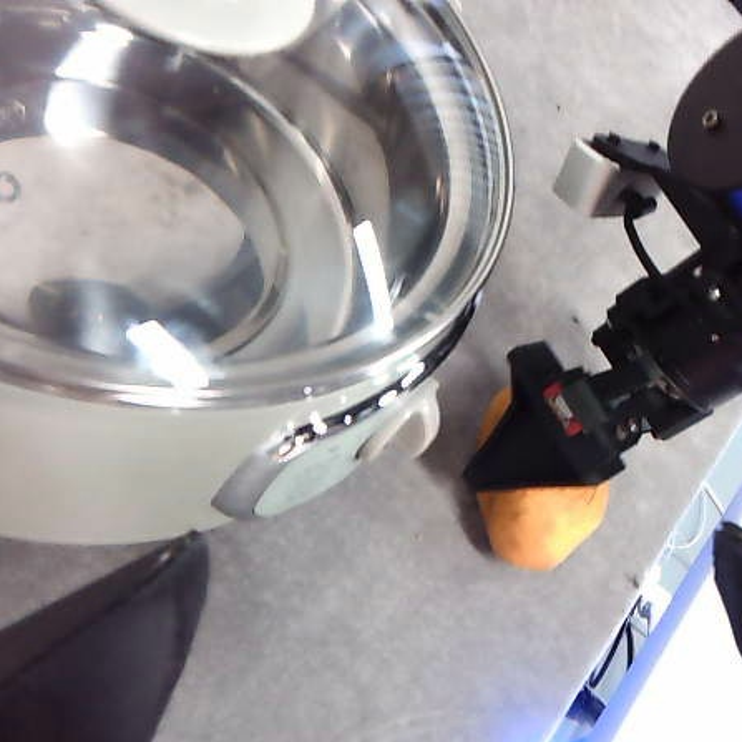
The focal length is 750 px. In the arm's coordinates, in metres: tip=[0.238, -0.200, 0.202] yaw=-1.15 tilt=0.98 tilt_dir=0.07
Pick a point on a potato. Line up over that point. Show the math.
Potato: at (535, 507)
Spot straight below the gripper: (226, 708)
Error right in the image ≈ 0.118 m
Error up in the image ≈ 0.088 m
Image right, in the arm's axes = (cos(yaw), sin(yaw)) = (cos(-1.15), sin(-1.15)) = (0.408, -0.913)
Image up, in the arm's axes = (-sin(yaw), cos(yaw)) = (0.913, 0.408)
Move = error right * image right + error up * image up = 0.118 * (0.408, -0.913) + 0.088 * (0.913, 0.408) = (0.128, -0.072) m
New position = tip + move = (0.238, -0.200) + (0.128, -0.072) = (0.366, -0.272) m
Distance to move = sqrt(0.128^2 + (-0.072)^2) = 0.147 m
Lined up already (within 0.02 m)? 0.147 >= 0.02, so no
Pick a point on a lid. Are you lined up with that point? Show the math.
Lid: at (219, 183)
Spot straight below the gripper: (226, 708)
Error right in the image ≈ -0.045 m
Error up in the image ≈ 0.214 m
Image right, in the arm's axes = (cos(yaw), sin(yaw)) = (cos(-1.15), sin(-1.15)) = (0.408, -0.913)
Image up, in the arm's axes = (-sin(yaw), cos(yaw)) = (0.913, 0.408)
Move = error right * image right + error up * image up = -0.045 * (0.408, -0.913) + 0.214 * (0.913, 0.408) = (0.177, 0.128) m
New position = tip + move = (0.238, -0.200) + (0.177, 0.128) = (0.415, -0.072) m
Distance to move = sqrt(0.177^2 + 0.128^2) = 0.218 m
Lined up (within 0.02 m)? 0.218 >= 0.02, so no
